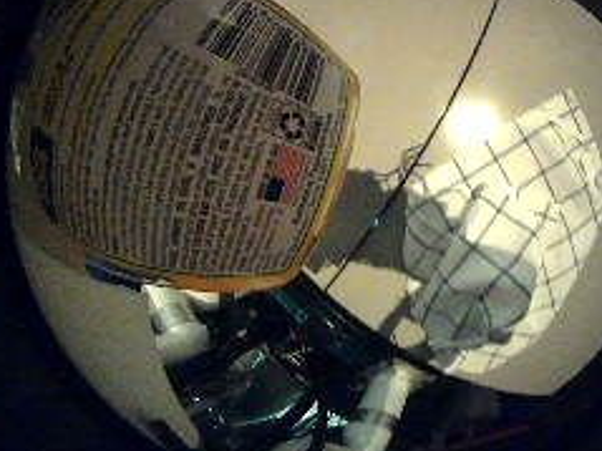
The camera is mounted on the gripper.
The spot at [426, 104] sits 19.6cm from the camera.
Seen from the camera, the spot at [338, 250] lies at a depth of 34.4cm.
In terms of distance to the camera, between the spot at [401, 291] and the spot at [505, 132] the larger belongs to the spot at [401, 291].
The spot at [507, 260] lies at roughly 13.1cm from the camera.
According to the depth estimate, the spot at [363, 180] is 28.8cm from the camera.
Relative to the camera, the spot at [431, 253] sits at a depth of 22.3cm.
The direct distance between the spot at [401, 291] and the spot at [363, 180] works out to 19.7cm.
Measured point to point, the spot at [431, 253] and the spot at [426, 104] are 22.3cm apart.
